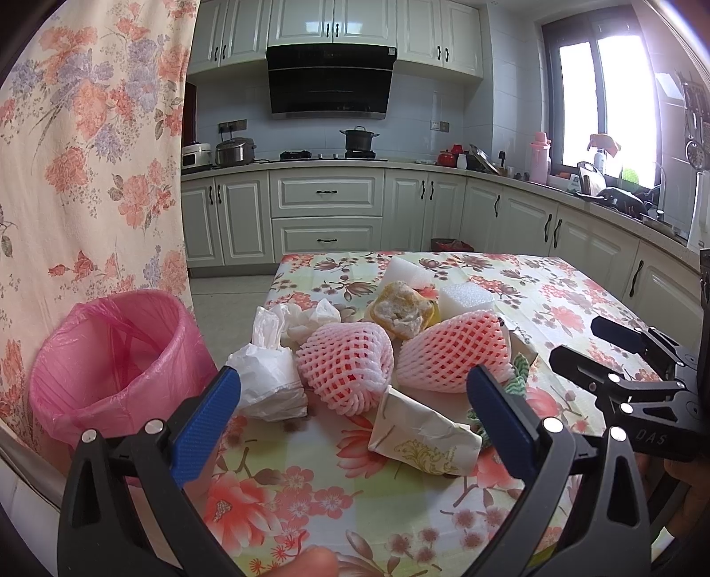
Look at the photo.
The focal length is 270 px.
Q: Does the camera see pixel (x=525, y=339) from a shorter distance than pixel (x=530, y=139)?
(A) Yes (B) No
A: (A)
Q: Are the camera and pixel (x=535, y=367) separated by more than 40 cm?
(A) No (B) Yes
A: (A)
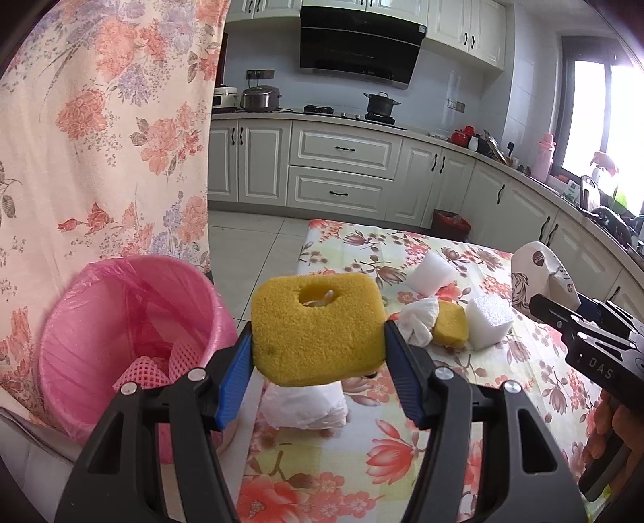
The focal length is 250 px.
Q: Does the camera see pixel (x=426, y=174) from a shorter distance than pixel (x=156, y=201)?
(A) No (B) Yes
A: (A)
Q: Are the camera and pixel (x=235, y=207) separated by more than 300 cm?
(A) No (B) Yes
A: (A)
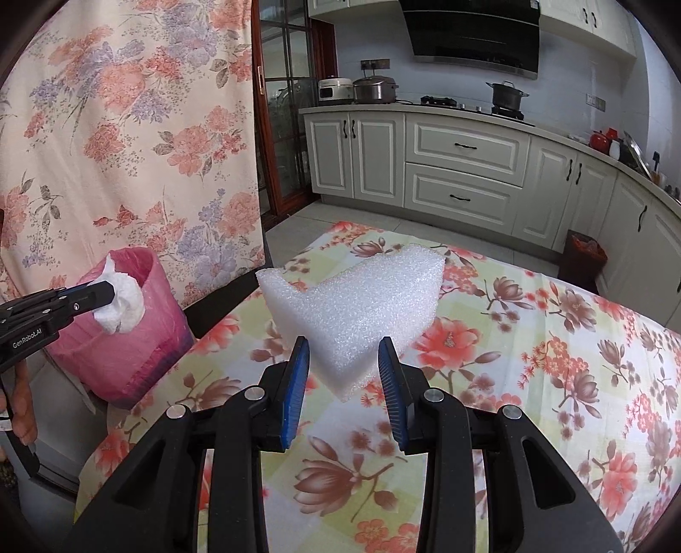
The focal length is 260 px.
Q: Does the camera see pixel (x=183, y=122) from a shorter distance than pixel (x=307, y=224)?
(A) No (B) Yes
A: (B)
Q: Are the camera and pixel (x=271, y=146) separated by more than 70 cm?
(A) No (B) Yes
A: (B)
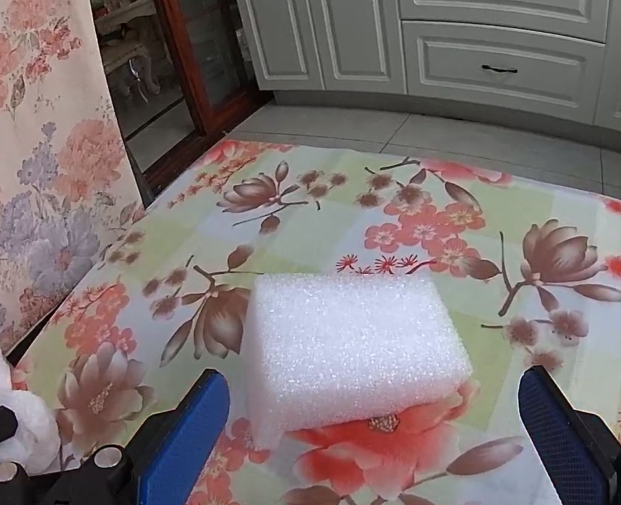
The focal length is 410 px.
Q: Does the camera see pixel (x=97, y=102) from a shorter distance than pixel (x=519, y=477)?
(A) No (B) Yes
A: (A)
Q: Are the camera and pixel (x=567, y=55) separated by more than 180 cm?
(A) Yes (B) No
A: (B)
